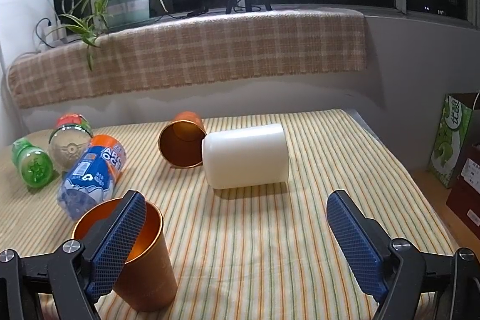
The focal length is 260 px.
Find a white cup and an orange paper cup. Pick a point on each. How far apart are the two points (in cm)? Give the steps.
White cup: pixel (242, 157), depth ~ 27.8 cm
Orange paper cup: pixel (147, 283), depth ~ 14.5 cm
Difference across the image ~ 10.0 cm
Depth difference = 27.8 - 14.5 = 13.3 cm
Distance = sqrt(difference across the image**2 + depth difference**2) = sqrt(10.0**2 + 13.3**2) = 16.6 cm
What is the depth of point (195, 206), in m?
0.29
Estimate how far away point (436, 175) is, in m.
0.57
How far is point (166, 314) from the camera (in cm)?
16.1
